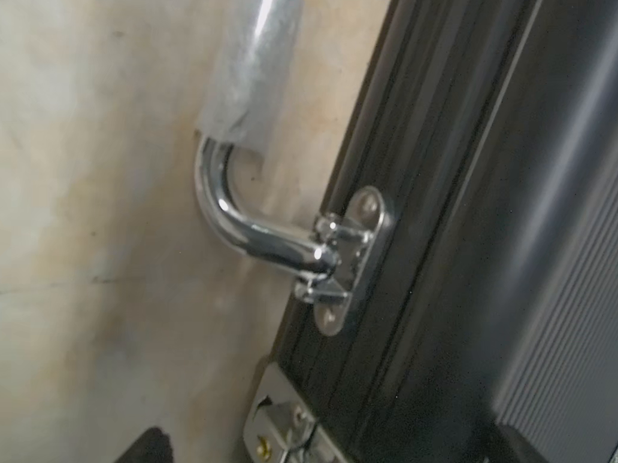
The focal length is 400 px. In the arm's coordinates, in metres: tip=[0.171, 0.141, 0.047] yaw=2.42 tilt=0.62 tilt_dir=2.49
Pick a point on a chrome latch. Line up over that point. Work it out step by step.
Chrome latch: at (297, 458)
Where the gripper would land: (324, 423)
Offset right in the image ≈ -0.006 m
Offset up in the image ≈ -0.012 m
Image right, in the arm's axes = (cos(yaw), sin(yaw)) = (cos(2.42), sin(2.42)) = (-0.751, 0.661)
Image up, in the arm's axes = (-sin(yaw), cos(yaw)) = (-0.661, -0.751)
Move = offset right * image right + offset up * image up = -0.006 * (-0.751, 0.661) + (-0.012) * (-0.661, -0.751) = (0.012, 0.005) m
Target = tip + move = (0.171, 0.141) + (0.012, 0.005) = (0.183, 0.146) m
Distance to move = sqrt(0.012^2 + 0.005^2) = 0.013 m
Lined up already (within 0.02 m)? 0.013 < 0.02, so yes
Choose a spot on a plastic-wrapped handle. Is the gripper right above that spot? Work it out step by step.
Plastic-wrapped handle: at (254, 221)
Where the gripper would land: (324, 423)
Offset right in the image ≈ -0.004 m
Offset up in the image ≈ 0.042 m
Image right, in the arm's axes = (cos(yaw), sin(yaw)) = (cos(2.42), sin(2.42)) = (-0.751, 0.661)
Image up, in the arm's axes = (-sin(yaw), cos(yaw)) = (-0.661, -0.751)
Move = offset right * image right + offset up * image up = -0.004 * (-0.751, 0.661) + 0.042 * (-0.661, -0.751) = (-0.025, -0.034) m
Target = tip + move = (0.171, 0.141) + (-0.025, -0.034) = (0.146, 0.107) m
Distance to move = sqrt((-0.025)^2 + (-0.034)^2) = 0.042 m
Lined up (within 0.02 m)? 0.042 >= 0.02, so no
